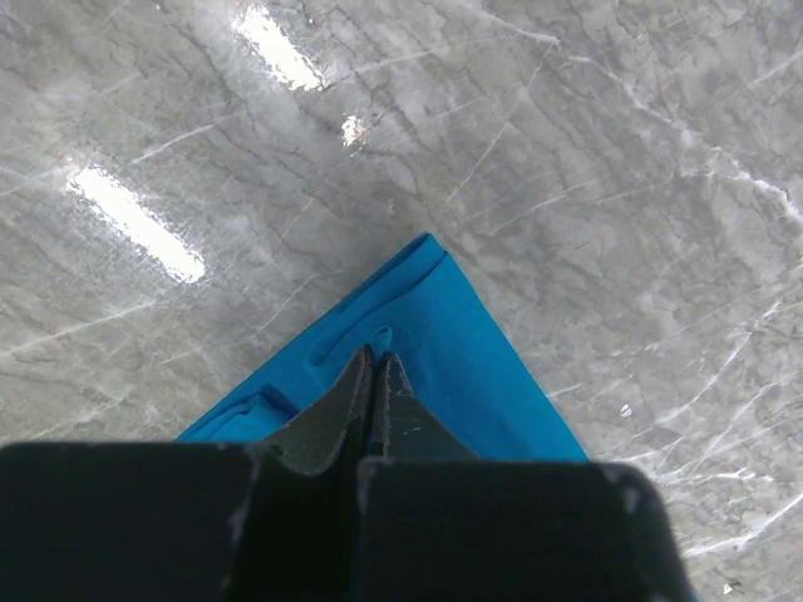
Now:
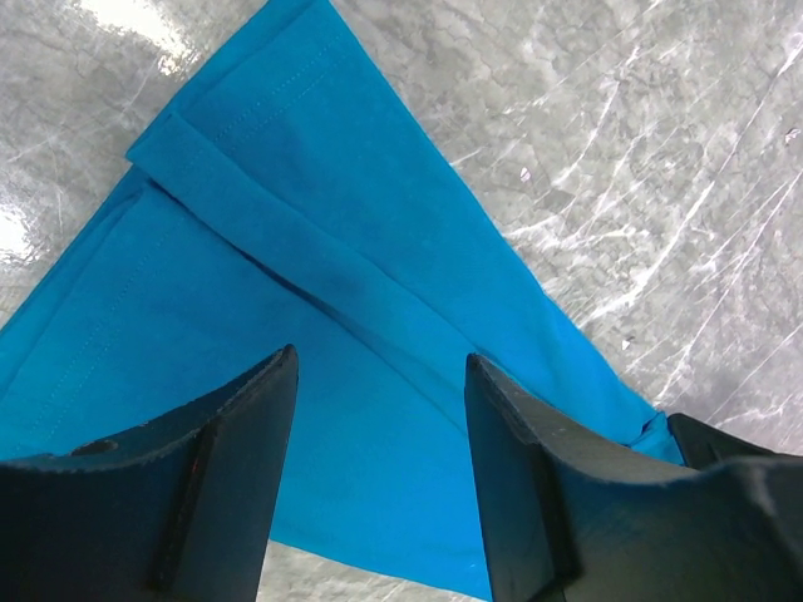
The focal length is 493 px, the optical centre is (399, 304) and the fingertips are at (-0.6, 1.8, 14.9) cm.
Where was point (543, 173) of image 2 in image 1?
[648, 411]
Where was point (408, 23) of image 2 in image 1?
[523, 276]
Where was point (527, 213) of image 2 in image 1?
[623, 446]
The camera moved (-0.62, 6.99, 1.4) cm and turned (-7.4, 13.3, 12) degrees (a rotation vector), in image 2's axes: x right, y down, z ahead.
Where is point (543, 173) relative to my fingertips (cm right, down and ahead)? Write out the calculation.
In image 1: (648, 411)
Lens distortion: small
With the camera's turn undone = (648, 411) rotated by (7.4, -13.3, -12) degrees = (524, 302)
Parallax in y = 302 - 173 = 129 px
Pixels from centre = 302 - 304 = -2 px
Depth = (focal length * move down - pixels from centre * move ahead) / parallax = (493 * 6.99 - (-2) * 1.4) / 129 = (3446.07 - (-2.8)) / 129 = 3448.87 / 129 = 26.7 cm
Right of the camera = (x - centre x) * depth / focal length = (543 - 399) * 26.7 / 493 = 7.8 cm
Down from the camera = (y - centre y) * depth / focal length = (173 - 304) * 26.7 / 493 = -7.1 cm
From the fingertips = (right, down, depth) - fingertips = (7.8, -7.1, 26.7) - (-0.6, 1.8, 14.9) = (8.4, -8.9, 11.8) cm
Between the fingers? no
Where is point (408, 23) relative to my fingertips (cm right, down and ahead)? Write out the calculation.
In image 1: (523, 276)
Lens distortion: small
With the camera's turn undone = (523, 276) rotated by (7.4, -13.3, -12) degrees = (393, 200)
Parallax in y = 200 - 23 = 177 px
Pixels from centre = 200 - 304 = -104 px
Depth = (focal length * move down - pixels from centre * move ahead) / parallax = (493 * 6.99 - (-104) * 1.4) / 177 = (3446.07 - (-145.6)) / 177 = 3591.67 / 177 = 20.3 cm
Right of the camera = (x - centre x) * depth / focal length = (408 - 399) * 20.3 / 493 = 0.4 cm
Down from the camera = (y - centre y) * depth / focal length = (23 - 304) * 20.3 / 493 = -11.6 cm
From the fingertips = (right, down, depth) - fingertips = (0.4, -11.6, 20.3) - (-0.6, 1.8, 14.9) = (1.0, -13.4, 5.4) cm
Between the fingers? no
